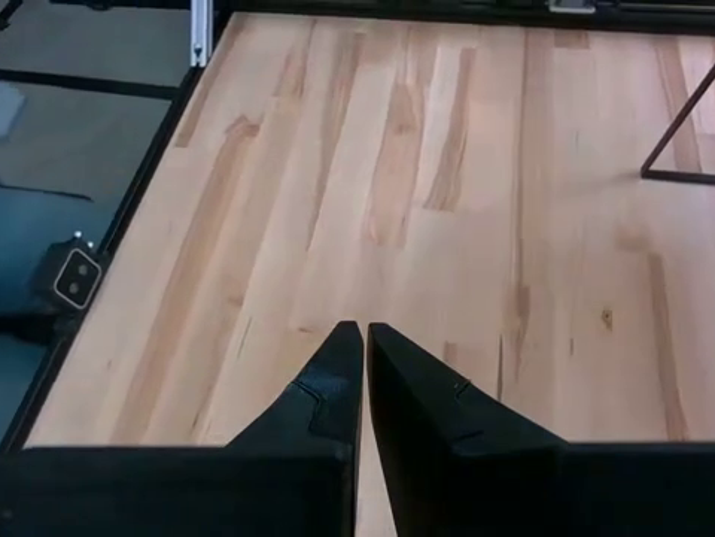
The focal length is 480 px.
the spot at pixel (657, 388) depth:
37.9 centimetres
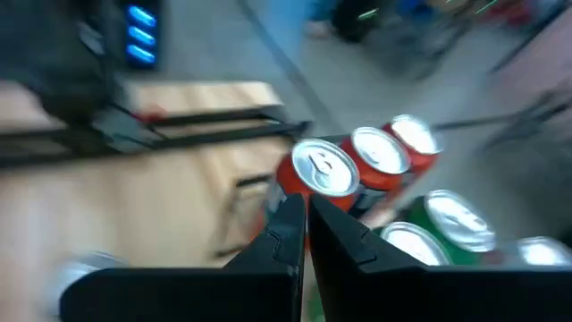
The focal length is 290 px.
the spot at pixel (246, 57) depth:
234.4 centimetres
